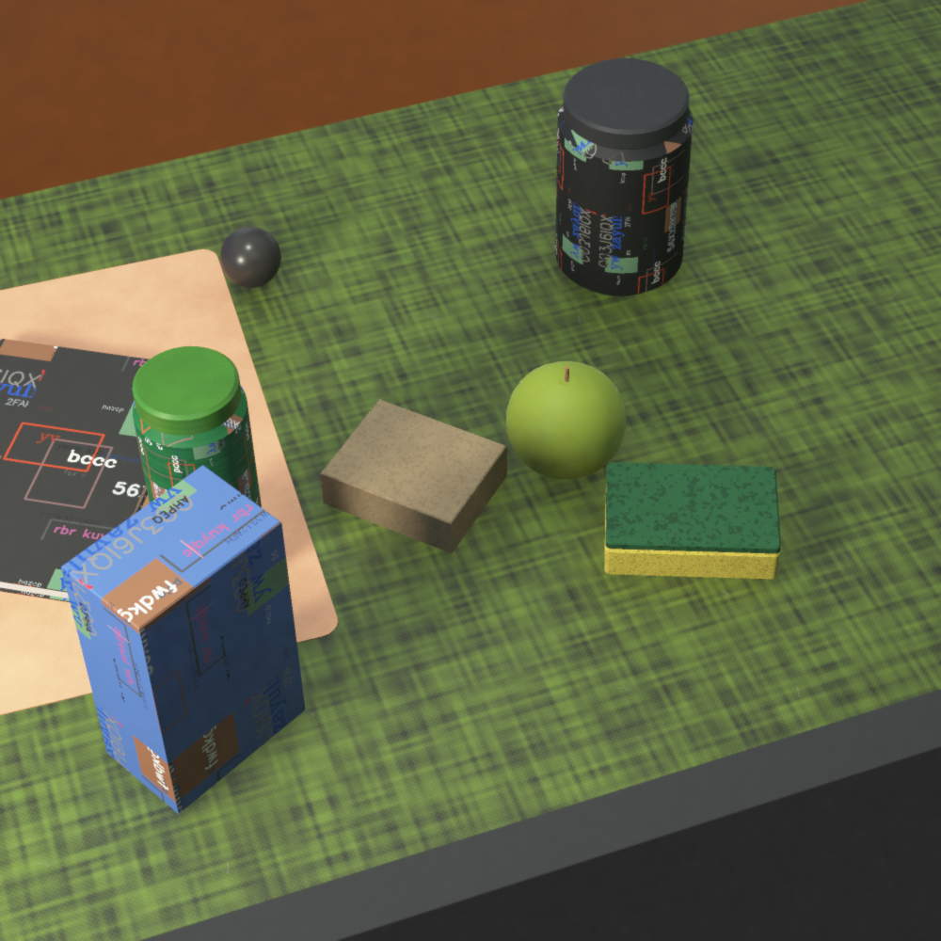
Need depth of the jar at x=622, y=176 from the camera.
Options: 50 inches | 100 inches

50 inches

Need depth of the book at x=63, y=459 from the camera.
Options: 104 inches | 48 inches

48 inches

Need depth of the sponge at x=692, y=520 from the camera.
Options: 46 inches | 21 inches

46 inches

Need depth of the box at x=414, y=475 from the camera.
Options: 18 inches | 47 inches | 29 inches

47 inches

Need depth of the spot at pixel x=641, y=541 from the camera.
Options: 32 inches | 65 inches | 92 inches | 45 inches

45 inches

Need depth of the spot at pixel x=263, y=642 from the camera.
Options: 41 inches | 72 inches | 126 inches

41 inches

Which is nearer to us in this shot, the spot at pixel x=279, y=626 or the spot at pixel x=691, y=132?
Options: the spot at pixel x=691, y=132 | the spot at pixel x=279, y=626

the spot at pixel x=279, y=626

